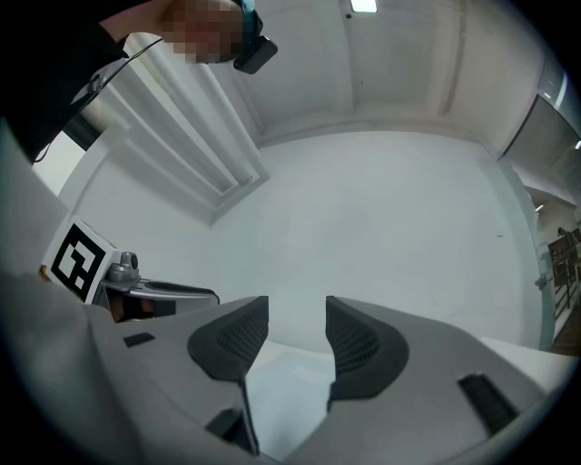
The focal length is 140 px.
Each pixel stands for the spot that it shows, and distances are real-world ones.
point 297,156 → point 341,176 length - 439 millimetres
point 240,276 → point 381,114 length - 2198 millimetres
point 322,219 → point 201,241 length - 968 millimetres
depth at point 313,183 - 917 millimetres
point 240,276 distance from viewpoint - 826 millimetres
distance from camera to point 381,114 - 1164 millimetres
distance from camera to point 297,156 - 1072 millimetres
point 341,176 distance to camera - 867 millimetres
